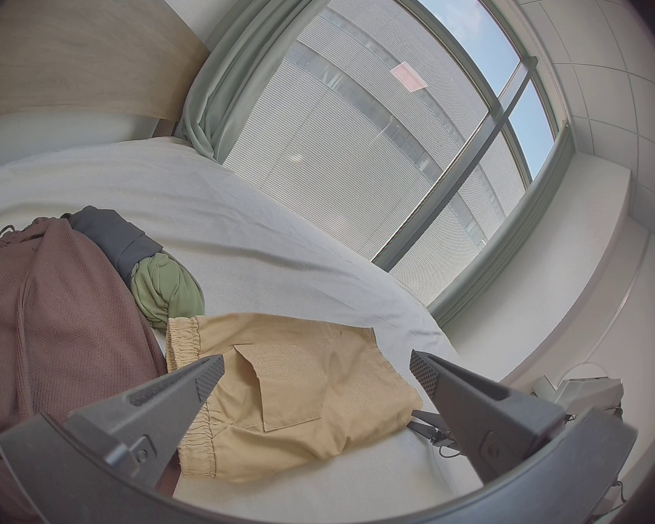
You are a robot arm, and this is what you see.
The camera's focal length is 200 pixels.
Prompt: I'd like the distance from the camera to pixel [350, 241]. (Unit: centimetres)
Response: 145.2

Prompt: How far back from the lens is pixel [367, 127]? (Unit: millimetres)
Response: 1079

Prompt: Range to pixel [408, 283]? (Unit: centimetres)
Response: 163.5

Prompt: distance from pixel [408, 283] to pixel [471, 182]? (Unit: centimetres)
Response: 96.2

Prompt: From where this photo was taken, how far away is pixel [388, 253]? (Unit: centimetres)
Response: 148.8

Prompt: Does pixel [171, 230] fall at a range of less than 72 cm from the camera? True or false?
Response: true

